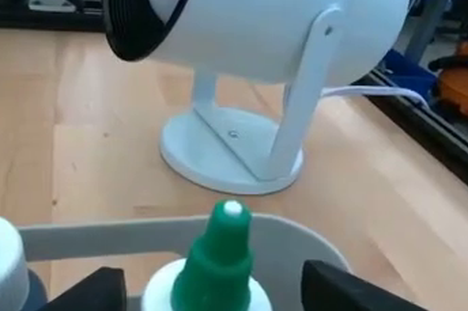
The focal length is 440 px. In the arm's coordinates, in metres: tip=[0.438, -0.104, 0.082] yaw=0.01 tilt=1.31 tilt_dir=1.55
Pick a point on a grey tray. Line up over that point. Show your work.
Grey tray: at (90, 239)
Spot straight below the gripper: below the picture
Error right in the picture ~ -0.035 m
Error up in the picture ~ 0.023 m
Picture right, in the arm's axes = (cos(yaw), sin(yaw)) = (cos(0.01), sin(0.01)) = (1.000, 0.010)
Picture up, in the arm's axes = (-sin(yaw), cos(yaw)) = (-0.010, 1.000)
Move = error right * picture right + error up * picture up = -0.035 * (1.000, 0.010) + 0.023 * (-0.010, 1.000) = (-0.035, 0.023) m
Goal = tip + move = (0.438, -0.104) + (-0.035, 0.023) = (0.403, -0.081) m
Distance to move = sqrt((-0.035)**2 + 0.023**2) = 0.042 m
Lined up before the move (within 0.02 m)? 0.042 >= 0.02, so no
